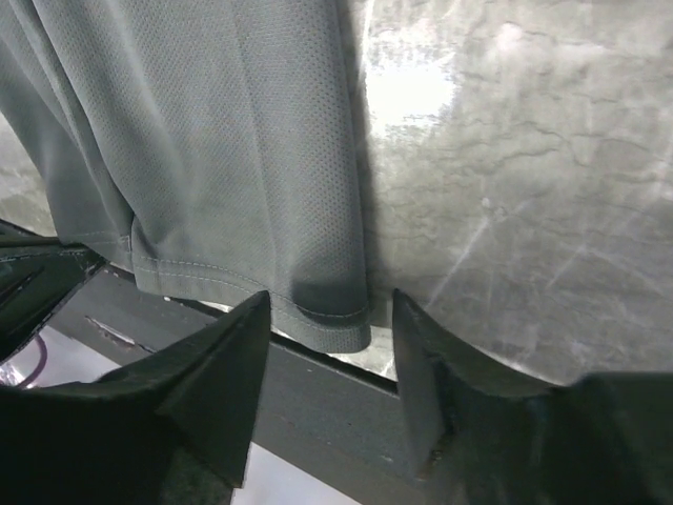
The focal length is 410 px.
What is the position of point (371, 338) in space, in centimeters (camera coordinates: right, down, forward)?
(1.1, 3.6, 16.9)

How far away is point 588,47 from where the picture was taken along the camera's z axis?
84 mm

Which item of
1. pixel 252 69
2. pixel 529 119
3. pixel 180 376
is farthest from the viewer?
pixel 252 69

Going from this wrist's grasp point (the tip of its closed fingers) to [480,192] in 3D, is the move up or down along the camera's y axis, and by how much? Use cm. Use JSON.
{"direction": "up", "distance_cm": 3.4}

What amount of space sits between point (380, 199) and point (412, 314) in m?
0.038

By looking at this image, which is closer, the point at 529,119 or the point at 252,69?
the point at 529,119

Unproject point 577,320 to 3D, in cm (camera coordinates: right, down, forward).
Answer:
(6.6, 2.0, 11.7)

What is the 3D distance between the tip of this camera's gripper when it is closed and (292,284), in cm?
1.6

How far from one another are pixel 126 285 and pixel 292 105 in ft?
0.686

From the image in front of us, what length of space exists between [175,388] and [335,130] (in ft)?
0.267

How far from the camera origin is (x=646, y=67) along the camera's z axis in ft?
0.266

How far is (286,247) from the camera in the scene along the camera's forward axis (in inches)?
5.84

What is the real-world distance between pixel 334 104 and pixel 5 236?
214mm

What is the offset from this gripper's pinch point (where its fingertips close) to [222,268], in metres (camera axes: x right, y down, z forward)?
(-0.050, -0.010, 0.037)

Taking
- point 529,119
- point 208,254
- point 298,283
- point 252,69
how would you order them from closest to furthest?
point 529,119, point 252,69, point 298,283, point 208,254

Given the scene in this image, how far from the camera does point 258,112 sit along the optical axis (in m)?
0.133

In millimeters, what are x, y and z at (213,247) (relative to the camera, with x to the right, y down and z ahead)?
(-58, -1, 184)

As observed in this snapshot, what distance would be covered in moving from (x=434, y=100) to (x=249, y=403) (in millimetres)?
96

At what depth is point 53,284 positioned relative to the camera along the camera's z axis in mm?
235

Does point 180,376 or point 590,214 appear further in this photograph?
point 590,214

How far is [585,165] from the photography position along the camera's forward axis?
96mm

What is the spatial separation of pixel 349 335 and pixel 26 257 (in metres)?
0.192

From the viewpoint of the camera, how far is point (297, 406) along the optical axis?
0.756 feet

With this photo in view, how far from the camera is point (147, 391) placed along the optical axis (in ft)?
0.202

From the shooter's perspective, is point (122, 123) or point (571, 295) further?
point (122, 123)

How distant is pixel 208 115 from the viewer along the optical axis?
15.0 centimetres

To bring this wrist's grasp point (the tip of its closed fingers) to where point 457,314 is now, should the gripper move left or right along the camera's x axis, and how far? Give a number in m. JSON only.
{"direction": "right", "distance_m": 0.043}
